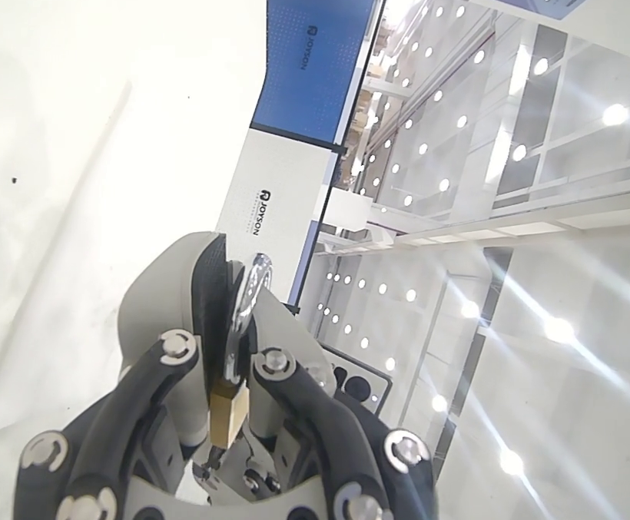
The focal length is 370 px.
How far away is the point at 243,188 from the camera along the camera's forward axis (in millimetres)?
2977

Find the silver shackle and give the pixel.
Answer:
(249, 295)

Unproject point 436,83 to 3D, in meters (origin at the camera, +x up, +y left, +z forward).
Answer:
(3.405, -2.301, 7.681)

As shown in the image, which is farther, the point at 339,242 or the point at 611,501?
the point at 339,242

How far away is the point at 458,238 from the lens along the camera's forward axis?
737.0 cm

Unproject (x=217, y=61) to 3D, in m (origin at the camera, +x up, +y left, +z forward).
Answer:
(0.195, 0.094, 0.351)

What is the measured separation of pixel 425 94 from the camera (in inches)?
313.37

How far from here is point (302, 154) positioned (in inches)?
118.64

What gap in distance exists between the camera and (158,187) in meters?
0.29

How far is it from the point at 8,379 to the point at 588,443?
255.17 inches

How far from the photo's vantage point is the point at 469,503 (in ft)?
20.16

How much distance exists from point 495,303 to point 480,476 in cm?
275.9

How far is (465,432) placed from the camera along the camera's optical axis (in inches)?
258.23

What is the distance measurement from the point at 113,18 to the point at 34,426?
242mm

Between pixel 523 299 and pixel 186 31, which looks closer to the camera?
pixel 186 31

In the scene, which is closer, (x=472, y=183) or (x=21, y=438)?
(x=21, y=438)

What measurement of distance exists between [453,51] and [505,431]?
639.5 centimetres

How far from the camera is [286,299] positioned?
3.09 metres
